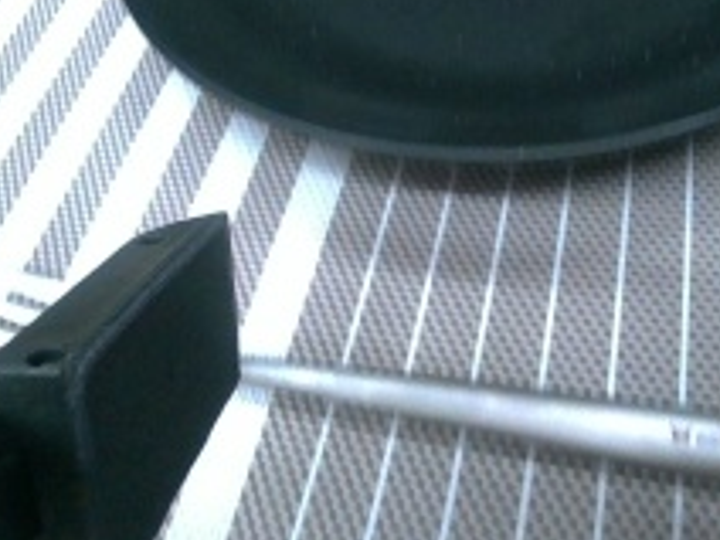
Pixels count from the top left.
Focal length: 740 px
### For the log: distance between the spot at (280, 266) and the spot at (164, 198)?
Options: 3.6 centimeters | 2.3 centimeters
3.6 centimeters

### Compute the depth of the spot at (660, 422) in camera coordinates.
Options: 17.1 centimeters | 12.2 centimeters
12.2 centimeters

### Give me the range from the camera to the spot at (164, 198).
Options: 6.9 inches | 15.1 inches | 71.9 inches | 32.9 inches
6.9 inches

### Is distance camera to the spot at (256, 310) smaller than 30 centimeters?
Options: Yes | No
Yes

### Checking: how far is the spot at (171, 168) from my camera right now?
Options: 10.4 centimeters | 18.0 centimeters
18.0 centimeters

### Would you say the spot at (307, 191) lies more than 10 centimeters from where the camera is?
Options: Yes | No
Yes

